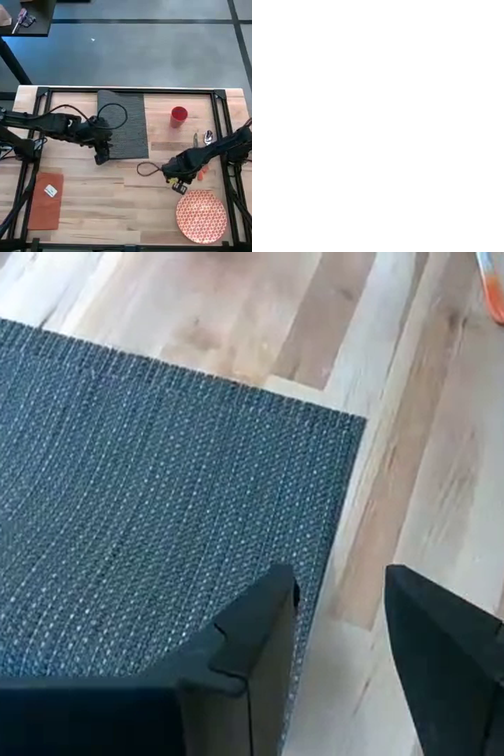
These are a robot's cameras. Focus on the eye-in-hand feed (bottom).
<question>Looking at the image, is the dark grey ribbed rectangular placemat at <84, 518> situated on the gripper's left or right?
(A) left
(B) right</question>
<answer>A</answer>
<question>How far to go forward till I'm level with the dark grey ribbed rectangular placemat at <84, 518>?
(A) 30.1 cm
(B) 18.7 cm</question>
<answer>B</answer>
